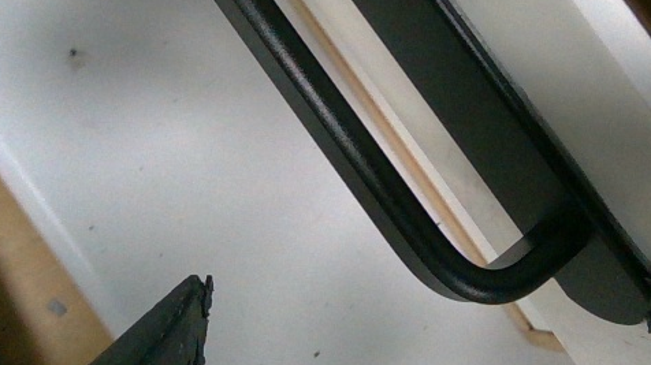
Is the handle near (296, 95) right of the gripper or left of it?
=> Should be left.
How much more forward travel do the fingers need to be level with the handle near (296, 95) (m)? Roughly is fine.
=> Still 0.01 m.
